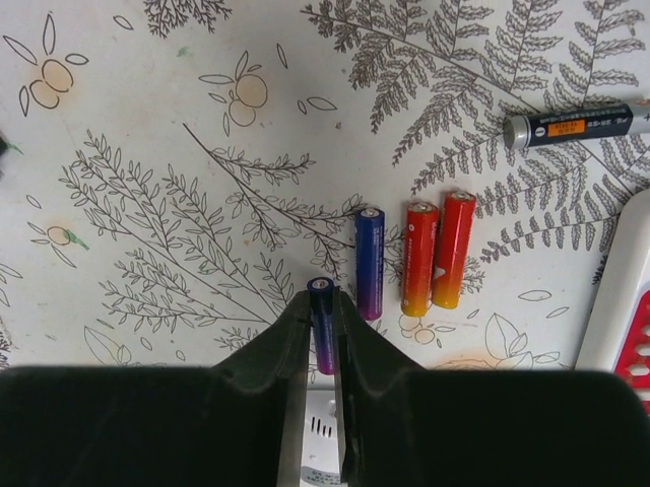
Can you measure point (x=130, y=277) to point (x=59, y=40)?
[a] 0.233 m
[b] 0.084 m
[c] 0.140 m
[b]
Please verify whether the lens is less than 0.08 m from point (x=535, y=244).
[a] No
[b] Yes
[a]
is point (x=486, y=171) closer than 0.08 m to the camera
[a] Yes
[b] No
[b]
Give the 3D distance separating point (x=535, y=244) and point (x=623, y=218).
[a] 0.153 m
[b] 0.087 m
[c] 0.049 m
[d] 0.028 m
[d]
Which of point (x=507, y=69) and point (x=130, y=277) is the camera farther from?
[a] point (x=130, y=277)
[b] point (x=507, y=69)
[a]
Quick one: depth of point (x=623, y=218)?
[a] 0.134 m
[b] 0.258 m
[a]
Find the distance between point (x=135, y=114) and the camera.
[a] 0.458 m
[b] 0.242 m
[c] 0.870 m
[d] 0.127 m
[d]
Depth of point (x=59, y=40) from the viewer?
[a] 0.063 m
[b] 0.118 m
[b]
